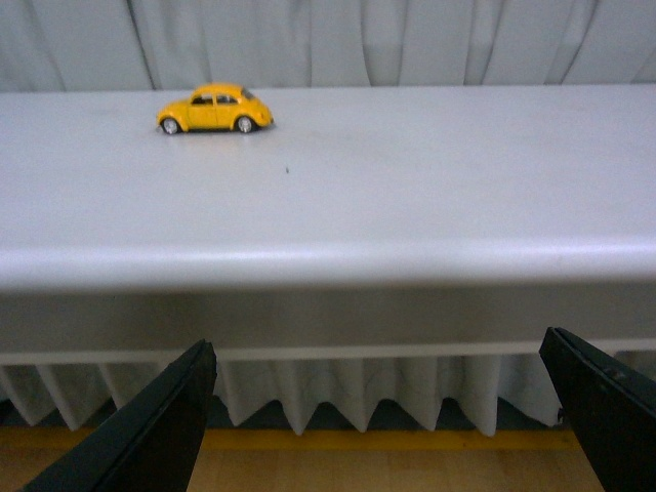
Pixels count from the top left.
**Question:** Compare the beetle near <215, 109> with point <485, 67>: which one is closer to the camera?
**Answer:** Comparing the beetle near <215, 109> and point <485, 67>, the smaller distance from the camera belongs to the beetle near <215, 109>.

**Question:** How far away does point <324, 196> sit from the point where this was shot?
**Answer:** The camera is separated from point <324, 196> by 30.6cm.

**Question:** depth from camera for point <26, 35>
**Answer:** Looking through the camera, point <26, 35> is about 52.0cm away.

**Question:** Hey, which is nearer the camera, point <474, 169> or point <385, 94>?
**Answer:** Between point <474, 169> and point <385, 94>, the one that comes first in depth is point <474, 169>.

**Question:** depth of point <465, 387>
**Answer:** Judging by eye, point <465, 387> is 87.7cm from the camera.

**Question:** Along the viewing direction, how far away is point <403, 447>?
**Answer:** From where the picture was taken, point <403, 447> is about 87.7cm away.

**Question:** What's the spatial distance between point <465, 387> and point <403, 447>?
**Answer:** From point <465, 387> to point <403, 447> it is 18.6cm.

